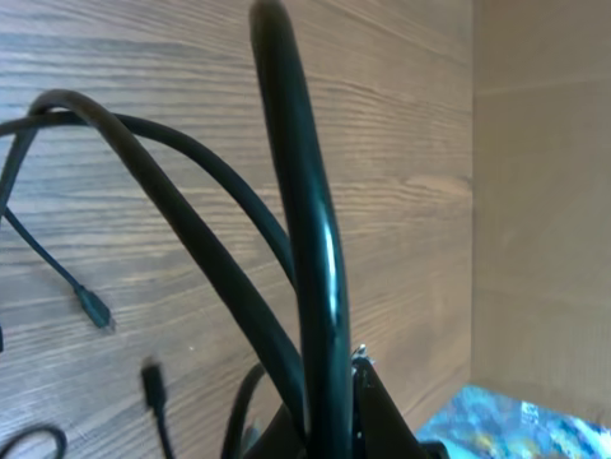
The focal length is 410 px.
Measured from the camera, the closer of pixel 357,268 and pixel 514,439 is pixel 357,268.
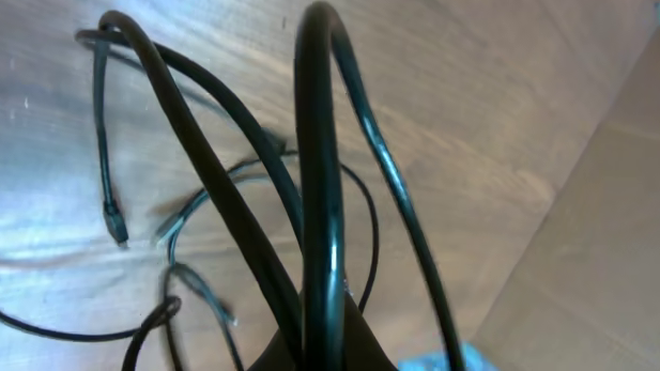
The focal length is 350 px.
Measured from the camera, the closer of pixel 464,34 and pixel 398,280 is pixel 464,34.
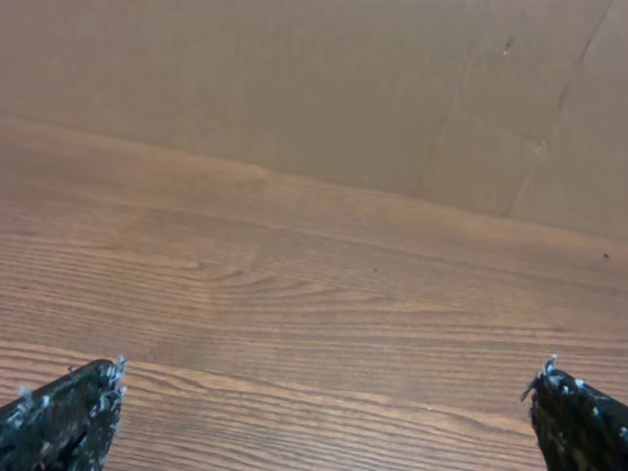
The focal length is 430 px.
Measured from the camera, the closer of pixel 141,55 and pixel 483,293 is pixel 483,293.
